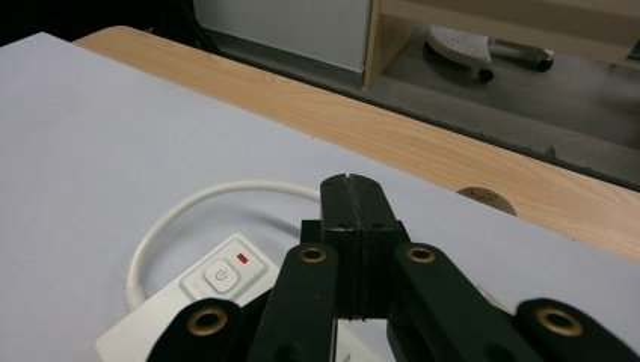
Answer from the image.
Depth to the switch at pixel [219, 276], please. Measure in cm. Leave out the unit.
17
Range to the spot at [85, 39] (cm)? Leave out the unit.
45
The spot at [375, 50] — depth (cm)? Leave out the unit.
136
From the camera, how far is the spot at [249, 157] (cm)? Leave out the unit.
27
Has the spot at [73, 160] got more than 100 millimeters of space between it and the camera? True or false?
true
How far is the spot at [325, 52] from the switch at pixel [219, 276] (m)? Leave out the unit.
1.41
